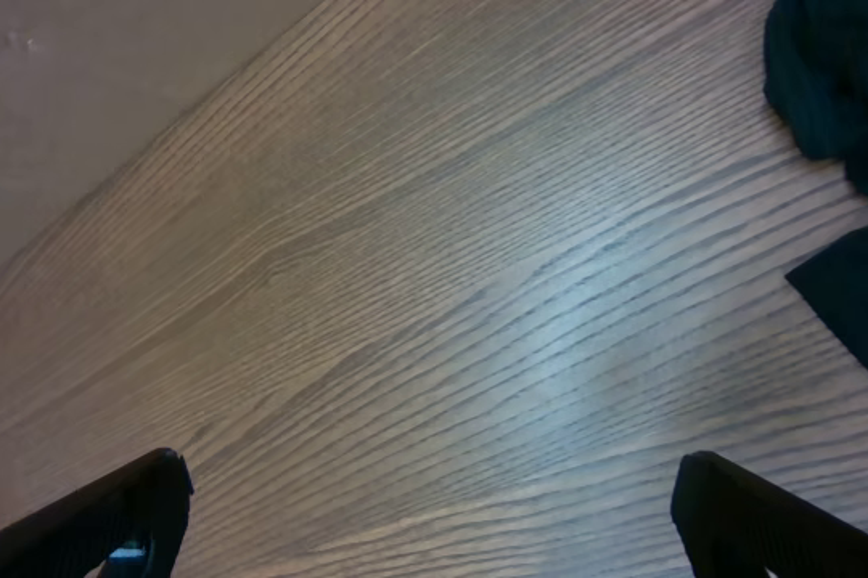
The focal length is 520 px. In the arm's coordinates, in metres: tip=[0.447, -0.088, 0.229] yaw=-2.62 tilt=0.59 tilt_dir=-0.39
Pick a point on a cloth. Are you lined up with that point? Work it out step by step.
Cloth: at (855, 50)
Spot straight below the gripper: (583, 356)
Gap right in the image ≈ 0.127 m
Gap up in the image ≈ 0.151 m
Image right, in the arm's axes = (cos(yaw), sin(yaw)) = (cos(-2.62), sin(-2.62)) = (-0.867, -0.498)
Image up, in the arm's axes = (-sin(yaw), cos(yaw)) = (0.498, -0.867)
Move = gap right · image right + gap up · image up = 0.127 · (-0.867, -0.498) + 0.151 · (0.498, -0.867) = (-0.035, -0.194) m
Goal = tip + move = (0.447, -0.088) + (-0.035, -0.194) = (0.412, -0.282) m
Length of the move = √((-0.035)² + (-0.194)²) = 0.197 m
Lined up (within 0.02 m)? 0.197 ≥ 0.02, so no
